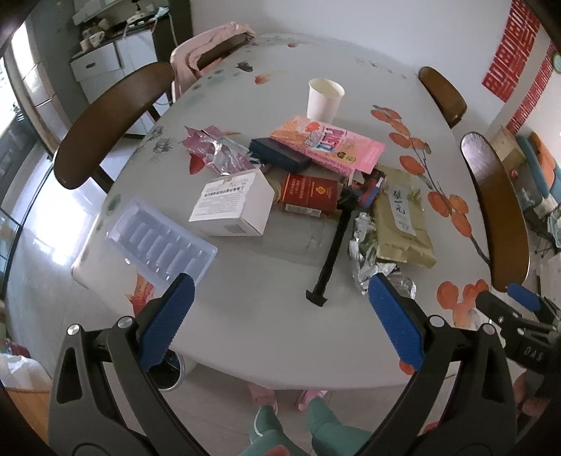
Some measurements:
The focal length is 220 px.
Which lies at the greater depth: the surface at (197, 348) or the surface at (379, 73)? Reply in plain English.
Answer: Of the surface at (197, 348) and the surface at (379, 73), the one farther from the camera is the surface at (379, 73).
distance from camera to the surface at (304, 87)? Measure in millimetres. Reply in plain English.
Answer: The estimated depth of the surface at (304, 87) from the camera is 488 mm.
How far is the surface at (271, 146) from where the picture was taken? Measure in millimetres. Reply in plain English.
Answer: The depth at the surface at (271, 146) is 326 mm.
In this picture, how far from the camera is the surface at (228, 188)? Measure in millimetres. Reply in plain English.
Answer: Seen from the camera, the surface at (228, 188) lies at a depth of 248 mm.
Depth to the surface at (248, 105), please. Measure in millimetres. Reply in plain English.
Answer: The surface at (248, 105) has a depth from the camera of 432 mm.
how far away is the surface at (175, 223) from the camera in this shot
Measure in millimetres. Reply in plain English.
Answer: The picture puts the surface at (175, 223) at a depth of 277 mm.
The surface at (197, 348) to the surface at (228, 188), how far? Measure in millimetres. Reply in plain English.
Answer: The distance from the surface at (197, 348) to the surface at (228, 188) is 200 mm.
